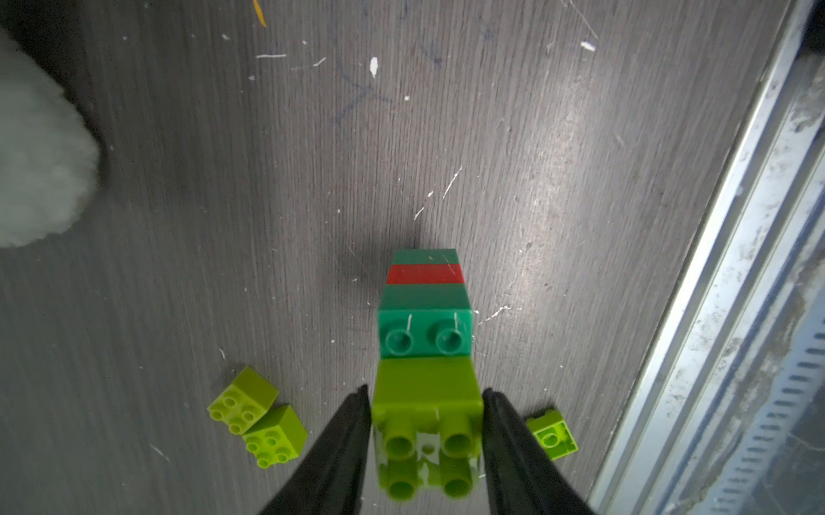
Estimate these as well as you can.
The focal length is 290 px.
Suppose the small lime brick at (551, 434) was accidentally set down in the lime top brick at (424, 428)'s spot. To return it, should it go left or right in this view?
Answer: right
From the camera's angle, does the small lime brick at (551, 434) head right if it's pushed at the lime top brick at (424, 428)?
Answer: no
